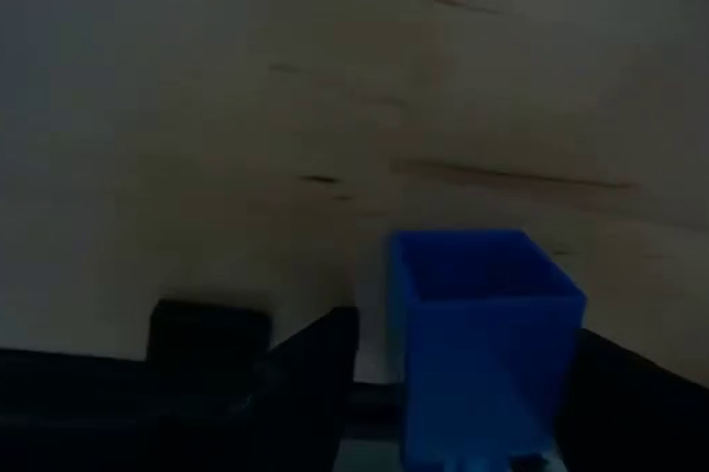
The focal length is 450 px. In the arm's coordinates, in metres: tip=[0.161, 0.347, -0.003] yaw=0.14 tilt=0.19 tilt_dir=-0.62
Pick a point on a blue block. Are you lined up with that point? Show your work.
Blue block: pixel (486, 305)
Where the gripper would land: (447, 324)
Offset right in the image ~ -0.001 m
Offset up in the image ~ 0.024 m
Image right, in the arm's axes = (cos(yaw), sin(yaw)) = (cos(0.14), sin(0.14)) = (0.990, 0.140)
Image up, in the arm's axes = (-sin(yaw), cos(yaw)) = (-0.140, 0.990)
Move = offset right * image right + offset up * image up = -0.001 * (0.990, 0.140) + 0.024 * (-0.140, 0.990) = (-0.004, 0.024) m
New position = tip + move = (0.161, 0.347) + (-0.004, 0.024) = (0.157, 0.371) m
Distance to move = sqrt((-0.004)**2 + 0.024**2) = 0.024 m
Lined up (within 0.02 m)? 0.024 >= 0.02, so no
